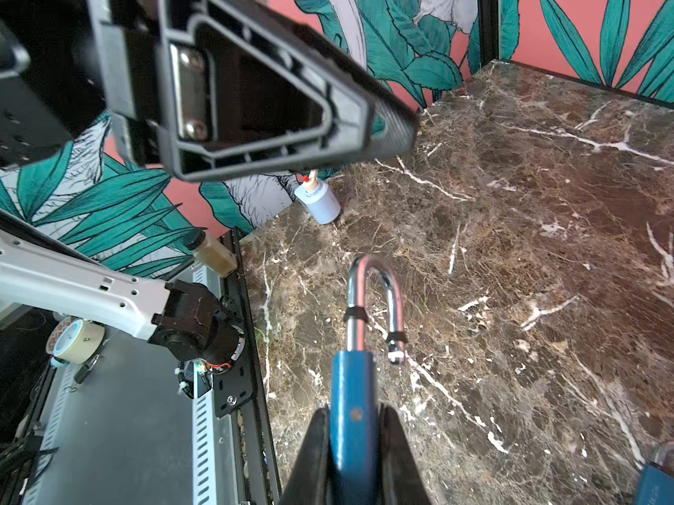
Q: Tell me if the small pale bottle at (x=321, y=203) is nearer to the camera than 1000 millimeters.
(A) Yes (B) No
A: (A)
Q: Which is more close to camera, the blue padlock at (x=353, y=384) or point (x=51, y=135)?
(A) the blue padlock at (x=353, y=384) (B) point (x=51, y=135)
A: (A)
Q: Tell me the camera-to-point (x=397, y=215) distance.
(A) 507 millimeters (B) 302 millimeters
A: (A)
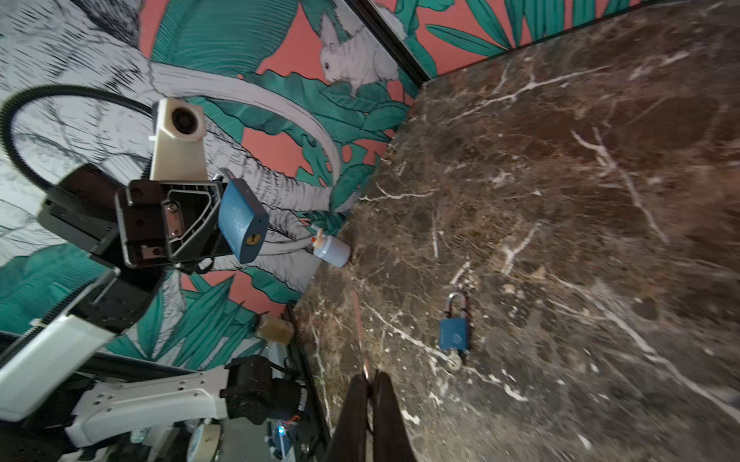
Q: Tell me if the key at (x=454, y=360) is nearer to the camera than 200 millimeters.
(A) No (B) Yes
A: (A)
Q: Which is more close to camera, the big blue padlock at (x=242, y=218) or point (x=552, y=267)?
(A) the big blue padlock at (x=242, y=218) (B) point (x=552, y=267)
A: (A)
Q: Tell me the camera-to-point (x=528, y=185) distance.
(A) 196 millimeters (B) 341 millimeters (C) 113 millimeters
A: (B)
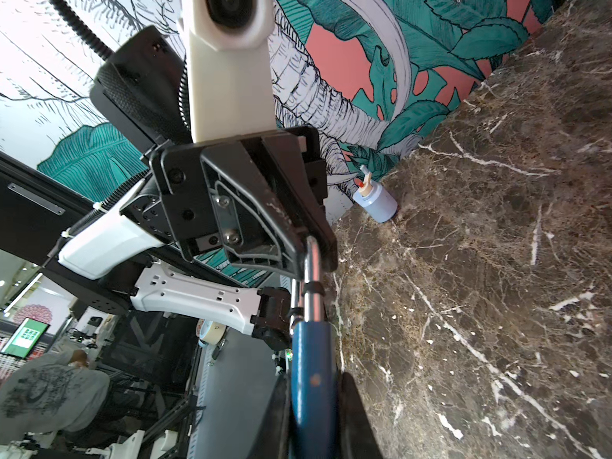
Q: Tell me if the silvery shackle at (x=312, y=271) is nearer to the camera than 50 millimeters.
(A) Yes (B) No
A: (B)
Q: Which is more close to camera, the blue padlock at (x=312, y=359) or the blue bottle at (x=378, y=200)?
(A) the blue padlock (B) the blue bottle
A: (A)
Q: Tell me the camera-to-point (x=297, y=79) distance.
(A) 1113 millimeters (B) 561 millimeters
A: (B)
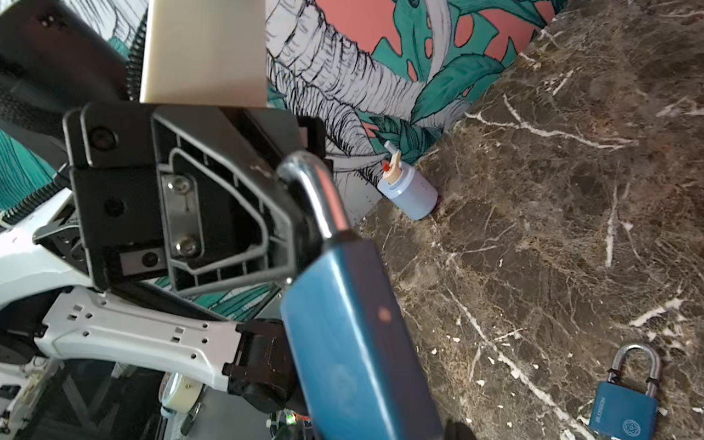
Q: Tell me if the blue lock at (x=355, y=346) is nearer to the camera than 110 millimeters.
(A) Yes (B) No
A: (A)
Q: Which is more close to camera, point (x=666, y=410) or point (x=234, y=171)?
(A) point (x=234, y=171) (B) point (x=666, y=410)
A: (A)
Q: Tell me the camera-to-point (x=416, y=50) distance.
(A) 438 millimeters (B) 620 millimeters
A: (B)
